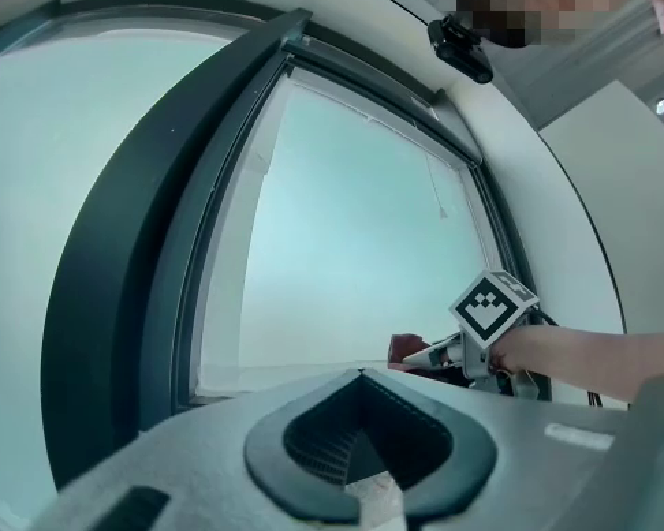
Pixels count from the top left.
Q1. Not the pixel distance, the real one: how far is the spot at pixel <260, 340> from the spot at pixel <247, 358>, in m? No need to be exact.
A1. It comes to 0.03 meters.

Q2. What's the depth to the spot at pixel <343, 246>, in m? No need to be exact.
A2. 0.37 meters, roughly.

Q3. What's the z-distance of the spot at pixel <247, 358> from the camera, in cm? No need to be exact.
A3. Close to 25 centimeters.

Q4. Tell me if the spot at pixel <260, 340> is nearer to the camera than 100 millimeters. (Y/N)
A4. N.

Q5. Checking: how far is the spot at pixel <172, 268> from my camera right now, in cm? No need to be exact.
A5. 17 centimeters.

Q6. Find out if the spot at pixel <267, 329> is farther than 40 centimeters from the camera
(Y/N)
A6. N.

